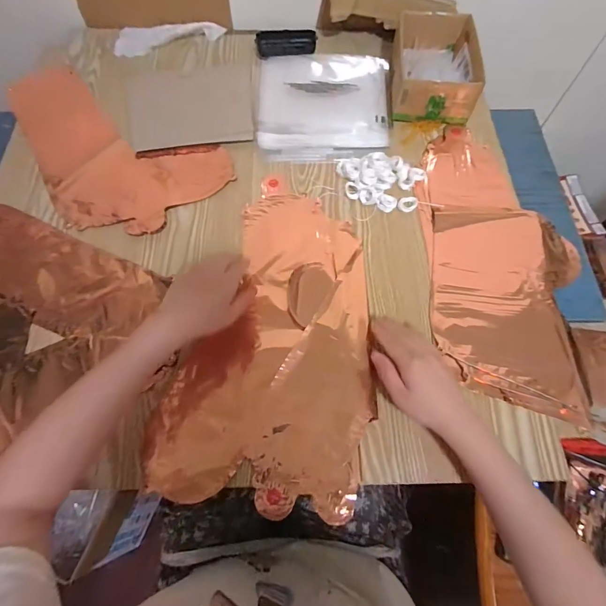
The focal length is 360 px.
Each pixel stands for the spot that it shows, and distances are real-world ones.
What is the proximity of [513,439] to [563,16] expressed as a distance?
910mm

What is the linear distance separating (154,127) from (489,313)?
1.946 feet

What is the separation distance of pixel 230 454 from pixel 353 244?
0.31m

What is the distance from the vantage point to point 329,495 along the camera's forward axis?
0.39 metres

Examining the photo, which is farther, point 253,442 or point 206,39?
point 206,39

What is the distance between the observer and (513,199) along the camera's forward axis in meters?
0.54

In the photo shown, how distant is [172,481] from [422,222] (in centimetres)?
46.1

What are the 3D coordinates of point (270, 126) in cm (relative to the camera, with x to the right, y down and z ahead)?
(-5.2, -28.7, 59.1)

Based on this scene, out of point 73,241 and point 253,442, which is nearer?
point 253,442

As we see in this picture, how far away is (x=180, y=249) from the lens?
20.30 inches

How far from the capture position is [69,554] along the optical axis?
76.8 cm

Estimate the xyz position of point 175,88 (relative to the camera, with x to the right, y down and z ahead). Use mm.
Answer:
(-228, -384, 652)

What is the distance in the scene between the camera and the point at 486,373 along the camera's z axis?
439 mm

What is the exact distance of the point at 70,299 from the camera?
48.0cm

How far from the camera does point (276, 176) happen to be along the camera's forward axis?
56.2 cm

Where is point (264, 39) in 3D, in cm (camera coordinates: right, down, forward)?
(-7.1, -48.4, 66.7)

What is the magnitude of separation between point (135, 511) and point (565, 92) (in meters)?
1.48

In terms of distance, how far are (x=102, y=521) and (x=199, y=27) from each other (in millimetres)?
1030

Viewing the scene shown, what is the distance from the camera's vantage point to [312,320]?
45.5 centimetres

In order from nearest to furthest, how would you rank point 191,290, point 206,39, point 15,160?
point 191,290 < point 15,160 < point 206,39

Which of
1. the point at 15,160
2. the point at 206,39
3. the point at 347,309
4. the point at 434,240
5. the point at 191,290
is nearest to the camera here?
the point at 191,290

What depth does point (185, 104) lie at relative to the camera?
2.078 feet

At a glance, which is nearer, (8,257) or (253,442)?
(253,442)
